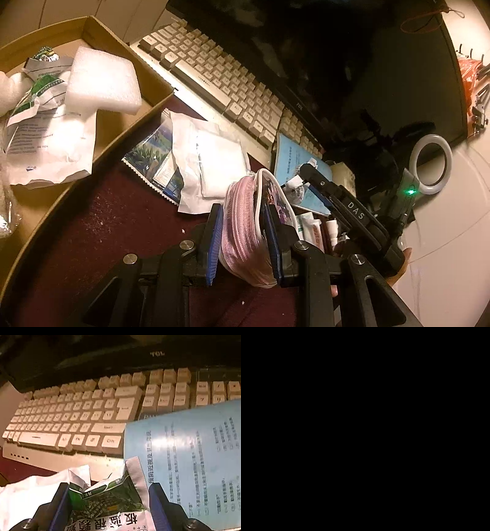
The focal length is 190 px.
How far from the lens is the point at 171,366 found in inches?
9.09

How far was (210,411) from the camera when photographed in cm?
16.6

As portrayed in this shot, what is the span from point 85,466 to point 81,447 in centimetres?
2.3

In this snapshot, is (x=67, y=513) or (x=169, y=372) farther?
(x=169, y=372)

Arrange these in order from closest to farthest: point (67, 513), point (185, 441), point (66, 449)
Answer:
point (67, 513)
point (185, 441)
point (66, 449)

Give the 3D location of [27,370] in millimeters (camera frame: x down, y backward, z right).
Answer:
(-127, -339, -186)

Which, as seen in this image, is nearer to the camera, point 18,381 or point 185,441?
point 185,441

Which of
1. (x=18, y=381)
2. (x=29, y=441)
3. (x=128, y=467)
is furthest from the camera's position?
(x=18, y=381)

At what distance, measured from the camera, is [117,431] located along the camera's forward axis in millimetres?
214

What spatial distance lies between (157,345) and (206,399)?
90 mm

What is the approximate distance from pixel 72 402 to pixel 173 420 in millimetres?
169

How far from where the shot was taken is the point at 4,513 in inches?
7.31

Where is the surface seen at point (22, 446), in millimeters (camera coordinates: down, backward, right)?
(24, -311, -176)

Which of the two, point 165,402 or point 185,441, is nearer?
point 185,441

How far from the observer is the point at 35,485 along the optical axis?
0.679 feet

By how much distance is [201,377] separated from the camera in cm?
20.5

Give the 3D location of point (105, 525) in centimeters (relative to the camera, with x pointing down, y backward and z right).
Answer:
(6.0, -11.3, -0.9)

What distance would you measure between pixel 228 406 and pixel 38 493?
218 mm

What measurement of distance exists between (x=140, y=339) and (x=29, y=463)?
245 mm

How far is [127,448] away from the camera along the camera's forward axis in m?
0.187

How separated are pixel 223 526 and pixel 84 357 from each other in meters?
0.274

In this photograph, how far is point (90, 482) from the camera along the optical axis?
8.31 inches

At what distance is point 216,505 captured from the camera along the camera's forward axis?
0.127m
